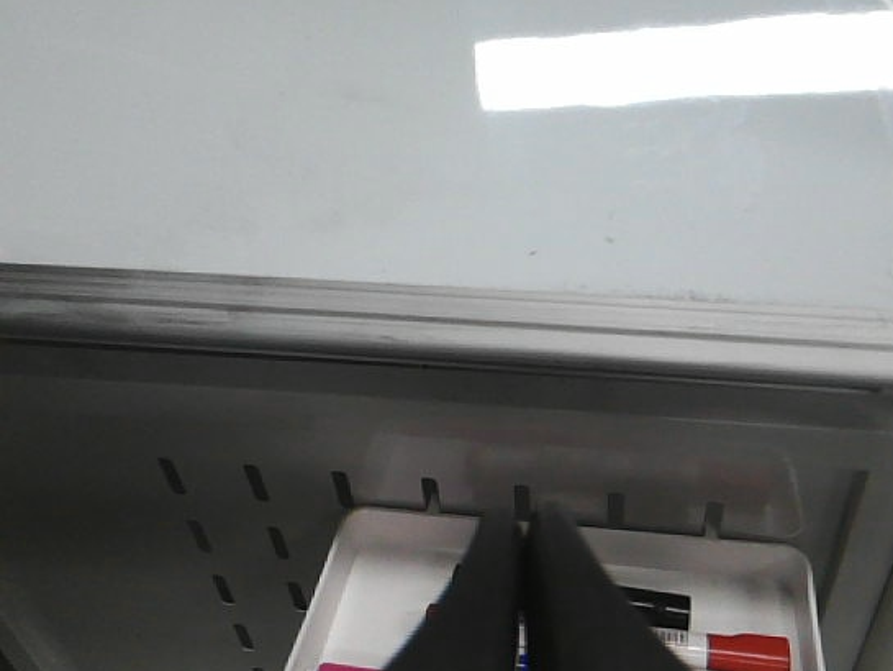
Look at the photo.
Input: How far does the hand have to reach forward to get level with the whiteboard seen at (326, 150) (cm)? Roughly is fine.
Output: I'd say 15 centimeters.
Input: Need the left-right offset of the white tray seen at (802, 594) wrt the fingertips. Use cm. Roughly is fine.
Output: 11 centimeters to the right, approximately.
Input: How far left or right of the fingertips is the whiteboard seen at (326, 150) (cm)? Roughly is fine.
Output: About 6 centimeters to the left, I think.
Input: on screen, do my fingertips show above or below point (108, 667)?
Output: In the 2D image, the fingertips are above point (108, 667).
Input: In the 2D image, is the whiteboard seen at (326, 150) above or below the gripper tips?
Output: In the 2D image, the whiteboard seen at (326, 150) is above the gripper tips.
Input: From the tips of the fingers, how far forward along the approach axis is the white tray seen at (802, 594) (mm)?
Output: Roughly 170 millimeters.
